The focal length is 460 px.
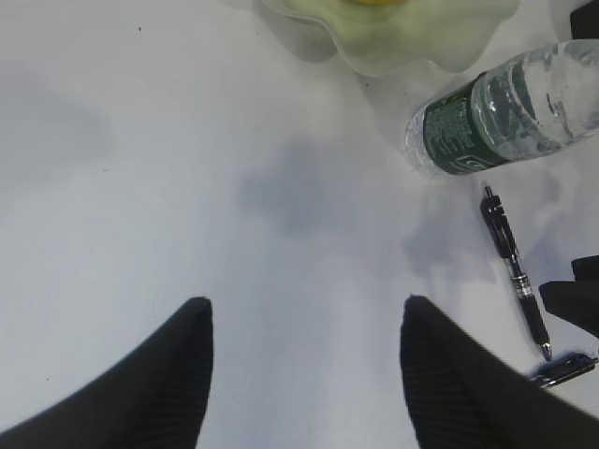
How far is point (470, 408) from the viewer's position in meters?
0.078

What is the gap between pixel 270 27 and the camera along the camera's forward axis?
0.328 m

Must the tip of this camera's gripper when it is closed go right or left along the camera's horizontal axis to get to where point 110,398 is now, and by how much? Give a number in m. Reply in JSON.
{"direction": "left", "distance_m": 0.032}

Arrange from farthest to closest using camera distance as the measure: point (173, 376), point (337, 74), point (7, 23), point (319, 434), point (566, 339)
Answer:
point (566, 339) → point (337, 74) → point (319, 434) → point (7, 23) → point (173, 376)

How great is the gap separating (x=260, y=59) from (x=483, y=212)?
0.687 ft

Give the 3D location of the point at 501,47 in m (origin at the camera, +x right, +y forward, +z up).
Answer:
(0.171, 0.395, 0.138)

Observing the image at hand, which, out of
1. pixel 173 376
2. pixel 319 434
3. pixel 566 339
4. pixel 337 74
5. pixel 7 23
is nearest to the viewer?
pixel 173 376

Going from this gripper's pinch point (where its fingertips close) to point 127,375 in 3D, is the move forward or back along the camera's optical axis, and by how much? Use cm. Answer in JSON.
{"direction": "back", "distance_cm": 3.9}

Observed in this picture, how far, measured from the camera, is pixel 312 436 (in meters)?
0.308

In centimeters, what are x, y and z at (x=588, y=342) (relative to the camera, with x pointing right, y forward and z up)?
(24.3, 39.2, -11.2)

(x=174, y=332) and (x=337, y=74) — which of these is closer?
(x=174, y=332)

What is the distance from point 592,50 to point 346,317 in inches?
8.42

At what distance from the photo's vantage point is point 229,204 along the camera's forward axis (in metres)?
0.305

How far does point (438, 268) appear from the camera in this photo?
352mm

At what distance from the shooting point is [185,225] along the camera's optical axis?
29.5cm

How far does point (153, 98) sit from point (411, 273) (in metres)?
0.219

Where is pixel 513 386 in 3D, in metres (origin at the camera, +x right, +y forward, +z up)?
(0.036, 0.078, -0.030)

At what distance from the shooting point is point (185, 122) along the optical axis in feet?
0.991

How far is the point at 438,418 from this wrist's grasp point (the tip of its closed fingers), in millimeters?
38

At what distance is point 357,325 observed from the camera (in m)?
0.325

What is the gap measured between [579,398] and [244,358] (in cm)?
28.6

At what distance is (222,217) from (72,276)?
94mm

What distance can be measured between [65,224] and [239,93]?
138mm

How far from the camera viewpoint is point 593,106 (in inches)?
9.31

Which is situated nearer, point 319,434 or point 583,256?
point 319,434

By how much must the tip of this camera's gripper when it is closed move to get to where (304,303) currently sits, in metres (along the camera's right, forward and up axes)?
(0.001, 0.194, -0.032)
